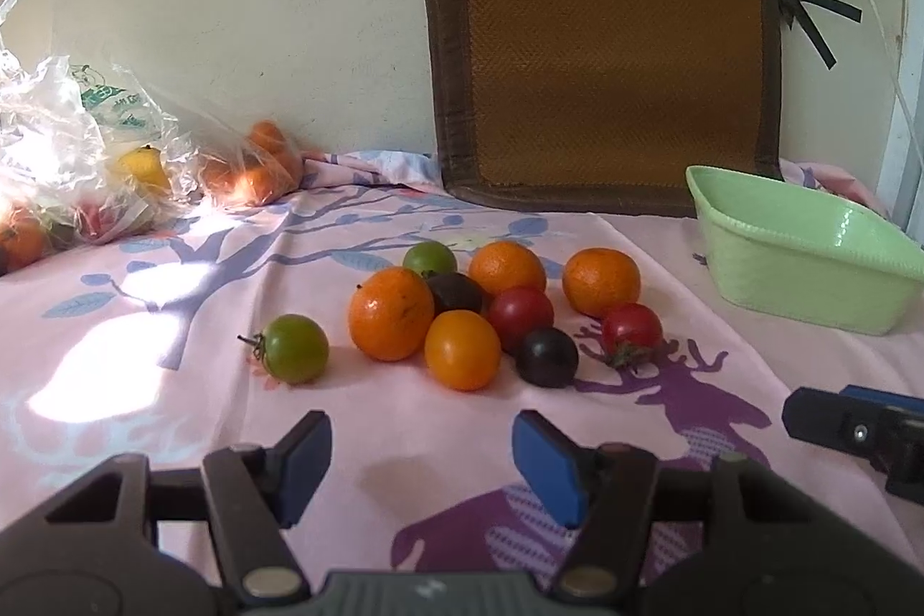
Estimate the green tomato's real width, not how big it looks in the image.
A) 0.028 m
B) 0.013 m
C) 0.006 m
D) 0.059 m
A)

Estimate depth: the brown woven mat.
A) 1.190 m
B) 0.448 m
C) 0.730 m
B)

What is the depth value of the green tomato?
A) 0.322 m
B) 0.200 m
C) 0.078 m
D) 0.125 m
B)

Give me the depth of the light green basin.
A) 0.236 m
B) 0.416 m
A)

